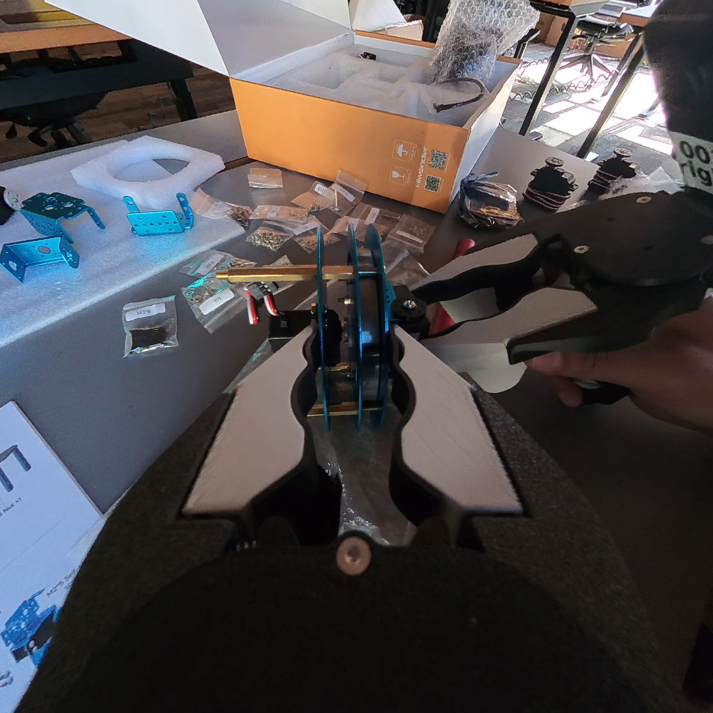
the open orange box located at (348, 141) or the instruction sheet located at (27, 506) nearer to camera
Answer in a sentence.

The instruction sheet is in front.

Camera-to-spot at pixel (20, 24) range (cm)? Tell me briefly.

Somewhere near 71.3 cm.

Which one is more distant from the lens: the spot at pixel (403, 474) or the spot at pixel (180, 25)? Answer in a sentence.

The spot at pixel (180, 25) is farther.

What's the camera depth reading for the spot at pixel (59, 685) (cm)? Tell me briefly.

Around 4.2 cm.

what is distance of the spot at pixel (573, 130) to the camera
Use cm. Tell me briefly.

252.3 cm, roughly.

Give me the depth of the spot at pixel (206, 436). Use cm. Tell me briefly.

Maybe 7.9 cm.

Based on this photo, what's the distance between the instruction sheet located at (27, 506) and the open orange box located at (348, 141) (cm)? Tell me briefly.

Roughly 41.7 cm in a straight line.

